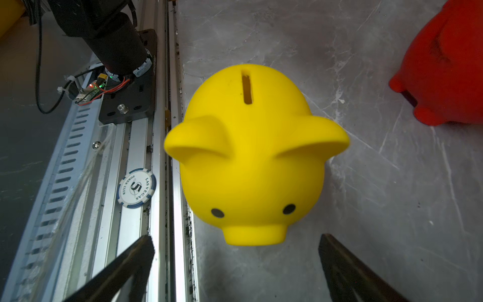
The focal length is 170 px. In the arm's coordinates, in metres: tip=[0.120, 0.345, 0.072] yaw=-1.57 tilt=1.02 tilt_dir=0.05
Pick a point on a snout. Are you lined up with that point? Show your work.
Snout: at (254, 233)
Going straight down, the gripper lands at: (237, 244)
Error right in the image ≈ 0.010 m
Error up in the image ≈ 0.004 m
Image right, in the arm's axes = (cos(yaw), sin(yaw)) = (cos(-1.57), sin(-1.57)) = (0.001, -1.000)
Image up, in the arm's axes = (-sin(yaw), cos(yaw)) = (1.000, 0.001)
Move = error right × image right + error up × image up = 0.010 × (0.001, -1.000) + 0.004 × (1.000, 0.001) = (0.004, -0.010) m
New position = tip + move = (0.120, 0.345) + (0.004, -0.010) = (0.124, 0.335) m
Length of the move = √(0.004² + (-0.010)²) = 0.011 m
Lined up (within 0.02 m)? 0.011 < 0.02, so yes
